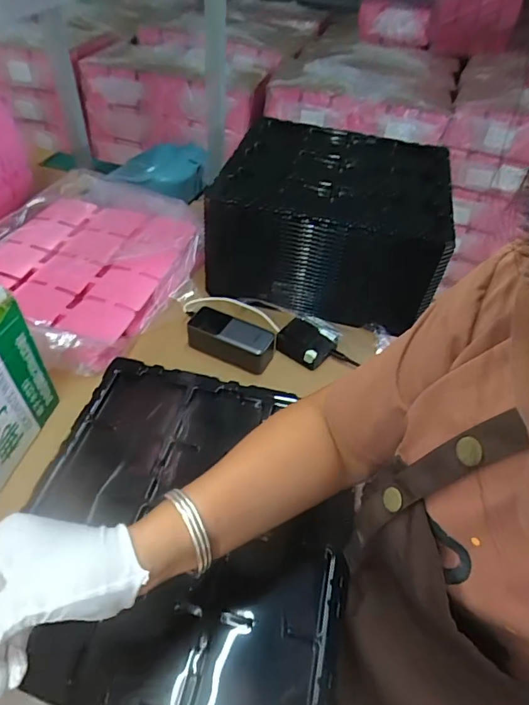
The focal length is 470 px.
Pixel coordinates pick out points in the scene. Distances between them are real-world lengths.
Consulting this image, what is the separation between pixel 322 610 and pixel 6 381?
42.2 centimetres

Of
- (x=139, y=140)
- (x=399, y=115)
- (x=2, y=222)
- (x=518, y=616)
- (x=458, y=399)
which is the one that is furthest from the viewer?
(x=139, y=140)

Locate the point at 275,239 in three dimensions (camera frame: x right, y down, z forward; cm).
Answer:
(1.7, -17.5, 71.9)

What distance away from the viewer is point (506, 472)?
0.820ft

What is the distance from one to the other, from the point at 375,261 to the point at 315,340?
0.15m

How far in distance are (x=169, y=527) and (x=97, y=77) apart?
6.015 feet

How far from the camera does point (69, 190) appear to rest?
36.31 inches

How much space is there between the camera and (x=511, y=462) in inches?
9.76

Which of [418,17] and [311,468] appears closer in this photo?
[311,468]

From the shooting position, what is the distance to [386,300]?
0.76 m

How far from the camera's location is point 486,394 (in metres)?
0.27

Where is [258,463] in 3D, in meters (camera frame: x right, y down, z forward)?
(-0.005, 0.090, 0.380)

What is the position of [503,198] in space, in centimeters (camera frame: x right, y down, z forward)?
(87.0, -55.9, 169.7)

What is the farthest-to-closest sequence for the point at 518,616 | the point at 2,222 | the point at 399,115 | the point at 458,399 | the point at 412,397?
the point at 399,115 > the point at 2,222 > the point at 412,397 > the point at 458,399 > the point at 518,616

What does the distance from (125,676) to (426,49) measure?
2.44 metres

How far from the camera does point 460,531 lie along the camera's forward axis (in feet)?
0.91

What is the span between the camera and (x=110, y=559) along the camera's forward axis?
0.30 m

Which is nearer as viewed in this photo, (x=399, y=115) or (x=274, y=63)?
(x=399, y=115)

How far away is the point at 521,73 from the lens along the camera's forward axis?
180.1 centimetres

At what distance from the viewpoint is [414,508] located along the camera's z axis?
306mm

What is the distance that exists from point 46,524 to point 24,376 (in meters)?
0.31

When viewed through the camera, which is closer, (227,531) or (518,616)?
(518,616)

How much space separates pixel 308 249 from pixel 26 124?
1.57 metres
